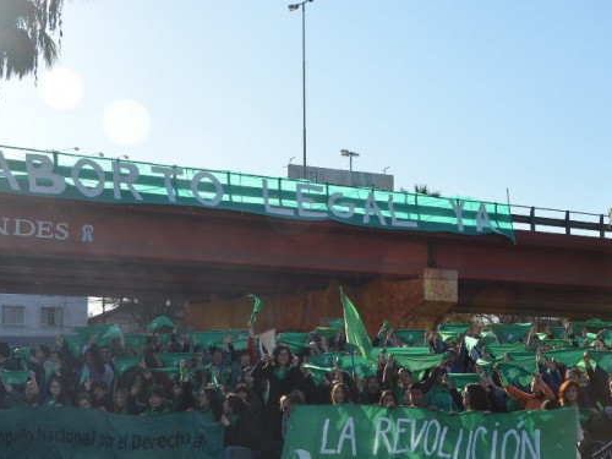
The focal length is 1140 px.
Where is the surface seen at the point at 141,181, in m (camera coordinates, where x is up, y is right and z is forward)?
(1.18, -4.07, 28.45)

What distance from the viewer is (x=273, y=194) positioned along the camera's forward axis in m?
30.3

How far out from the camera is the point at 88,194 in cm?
2750

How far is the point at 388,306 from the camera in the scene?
1352 inches

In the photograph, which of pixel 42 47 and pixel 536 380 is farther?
pixel 42 47

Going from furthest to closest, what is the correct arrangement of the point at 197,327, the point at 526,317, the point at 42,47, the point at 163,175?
the point at 526,317 > the point at 197,327 > the point at 163,175 > the point at 42,47

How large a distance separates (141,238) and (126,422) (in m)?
15.5

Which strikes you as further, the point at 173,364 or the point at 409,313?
the point at 409,313

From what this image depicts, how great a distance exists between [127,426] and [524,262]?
77.2 feet

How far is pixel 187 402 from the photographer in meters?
14.5

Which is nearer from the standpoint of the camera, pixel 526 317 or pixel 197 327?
pixel 197 327

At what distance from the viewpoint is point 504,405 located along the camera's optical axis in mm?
12483

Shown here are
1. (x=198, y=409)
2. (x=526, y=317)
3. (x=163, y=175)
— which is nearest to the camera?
(x=198, y=409)

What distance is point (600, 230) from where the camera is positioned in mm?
36439

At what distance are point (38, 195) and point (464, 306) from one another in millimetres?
20666

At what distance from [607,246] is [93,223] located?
55.8 feet

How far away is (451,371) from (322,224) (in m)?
16.1

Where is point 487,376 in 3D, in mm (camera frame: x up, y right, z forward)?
(-1797, 2224, 13951)

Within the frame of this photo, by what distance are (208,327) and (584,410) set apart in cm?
3224

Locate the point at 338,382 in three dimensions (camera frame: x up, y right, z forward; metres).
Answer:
(-1.77, 0.38, 13.25)

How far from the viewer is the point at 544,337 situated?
2086cm

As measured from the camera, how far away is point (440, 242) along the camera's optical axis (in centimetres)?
3421

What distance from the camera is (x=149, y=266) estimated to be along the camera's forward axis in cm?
3298
